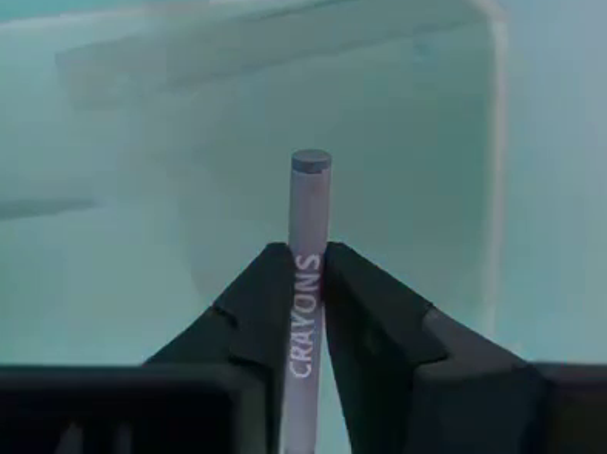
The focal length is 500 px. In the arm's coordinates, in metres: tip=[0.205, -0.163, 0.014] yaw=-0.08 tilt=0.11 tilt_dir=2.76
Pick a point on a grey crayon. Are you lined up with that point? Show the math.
Grey crayon: at (310, 200)
Where the gripper would land: (316, 218)
Error right in the image: about -0.001 m
Error up in the image: about 0.018 m
Image right, in the arm's axes = (cos(yaw), sin(yaw)) = (cos(-0.08), sin(-0.08)) = (0.997, -0.080)
Image up, in the arm's axes = (-sin(yaw), cos(yaw)) = (0.080, 0.997)
Move = error right * image right + error up * image up = -0.001 * (0.997, -0.080) + 0.018 * (0.080, 0.997) = (0.000, 0.018) m
New position = tip + move = (0.205, -0.163) + (0.000, 0.018) = (0.205, -0.145) m
Distance to move = sqrt(0.000^2 + 0.018^2) = 0.018 m
Lined up (within 0.02 m)? 0.018 < 0.02, so yes
